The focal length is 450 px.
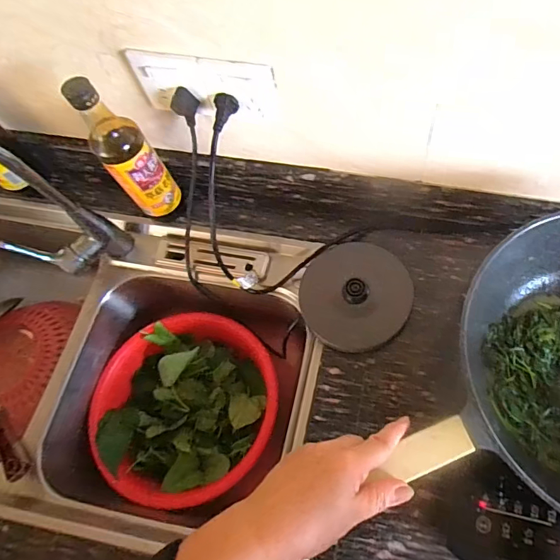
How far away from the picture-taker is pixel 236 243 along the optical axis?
70.2 centimetres

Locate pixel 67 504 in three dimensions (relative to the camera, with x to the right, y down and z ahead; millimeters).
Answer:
(-282, 304, 677)

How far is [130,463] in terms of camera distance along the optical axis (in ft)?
2.381

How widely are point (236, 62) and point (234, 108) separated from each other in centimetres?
6.0

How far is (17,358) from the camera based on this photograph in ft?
2.770

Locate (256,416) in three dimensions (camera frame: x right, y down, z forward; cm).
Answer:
(-3.2, 21.8, 74.3)

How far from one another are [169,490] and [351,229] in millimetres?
479

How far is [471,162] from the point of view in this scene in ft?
1.800

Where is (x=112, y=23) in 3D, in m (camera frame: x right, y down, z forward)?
(-0.181, -0.287, 0.515)

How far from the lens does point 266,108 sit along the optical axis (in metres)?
0.559

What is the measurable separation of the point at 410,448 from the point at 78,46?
595mm

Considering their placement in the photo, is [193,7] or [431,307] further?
[431,307]

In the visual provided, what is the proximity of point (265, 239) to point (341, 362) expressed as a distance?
0.755ft

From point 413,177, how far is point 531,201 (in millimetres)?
168

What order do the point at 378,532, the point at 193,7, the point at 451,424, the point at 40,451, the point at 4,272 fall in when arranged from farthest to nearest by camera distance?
the point at 4,272
the point at 40,451
the point at 378,532
the point at 193,7
the point at 451,424

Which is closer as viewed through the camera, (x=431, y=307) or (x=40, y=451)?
(x=431, y=307)

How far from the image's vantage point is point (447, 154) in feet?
1.794

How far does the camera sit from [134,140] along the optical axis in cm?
59.7

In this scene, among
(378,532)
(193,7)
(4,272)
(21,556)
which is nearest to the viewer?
(193,7)

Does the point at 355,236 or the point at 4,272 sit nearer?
the point at 355,236

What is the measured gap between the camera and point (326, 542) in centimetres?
34.2

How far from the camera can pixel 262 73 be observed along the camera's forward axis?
0.511 meters

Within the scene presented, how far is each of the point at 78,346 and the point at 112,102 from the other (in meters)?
0.357
